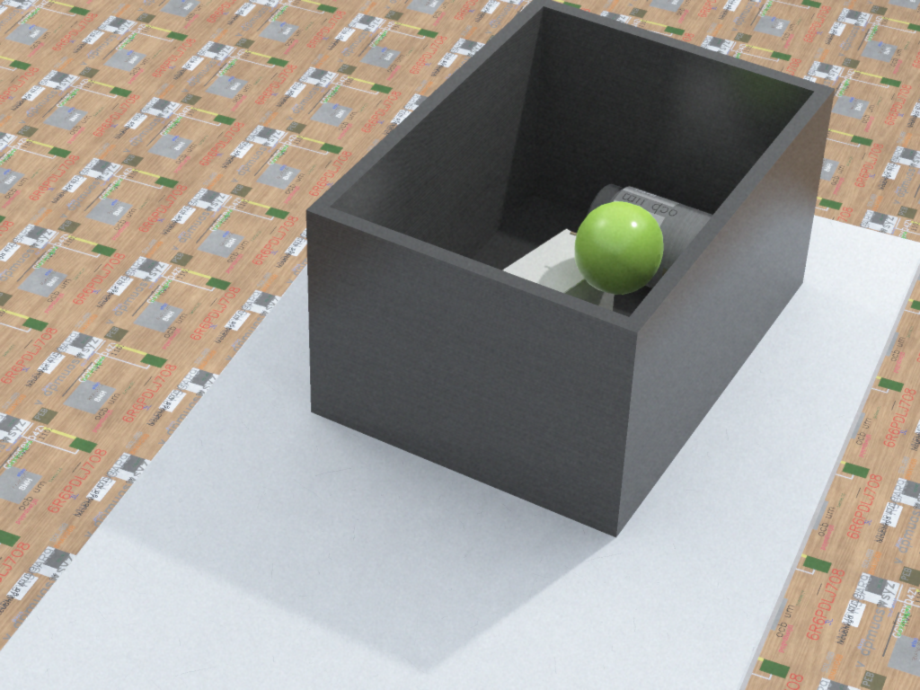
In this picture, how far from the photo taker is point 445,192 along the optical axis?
1.929 metres

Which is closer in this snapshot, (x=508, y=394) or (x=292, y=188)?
(x=508, y=394)

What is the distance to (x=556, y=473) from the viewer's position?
1751 millimetres

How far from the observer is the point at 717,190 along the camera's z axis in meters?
2.001

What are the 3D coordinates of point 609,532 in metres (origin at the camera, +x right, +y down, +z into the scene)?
(0.124, 0.155, 1.759)

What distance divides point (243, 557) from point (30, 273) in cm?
155.0

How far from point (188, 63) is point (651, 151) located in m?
1.774

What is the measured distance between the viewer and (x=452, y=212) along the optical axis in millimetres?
1959

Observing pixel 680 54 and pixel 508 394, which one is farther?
pixel 680 54

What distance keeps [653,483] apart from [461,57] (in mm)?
1976

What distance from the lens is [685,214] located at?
1963 millimetres

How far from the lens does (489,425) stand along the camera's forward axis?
1760 mm

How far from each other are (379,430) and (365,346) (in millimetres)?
90

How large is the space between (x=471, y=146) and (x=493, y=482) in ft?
1.092

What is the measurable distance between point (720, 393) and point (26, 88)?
1982 millimetres

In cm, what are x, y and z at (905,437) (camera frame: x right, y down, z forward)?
(61.8, 12.9, 295.1)

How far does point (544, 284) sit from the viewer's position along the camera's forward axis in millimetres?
1889

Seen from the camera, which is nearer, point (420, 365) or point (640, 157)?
point (420, 365)

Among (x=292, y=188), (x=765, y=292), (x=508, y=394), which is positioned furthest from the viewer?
(x=292, y=188)

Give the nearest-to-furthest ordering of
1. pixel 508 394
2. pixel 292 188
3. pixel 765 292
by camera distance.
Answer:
pixel 508 394 < pixel 765 292 < pixel 292 188

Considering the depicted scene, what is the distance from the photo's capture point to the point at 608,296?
194.4 cm

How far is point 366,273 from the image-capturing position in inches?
68.24

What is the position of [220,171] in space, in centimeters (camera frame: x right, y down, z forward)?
(-38.3, -27.8, 339.7)
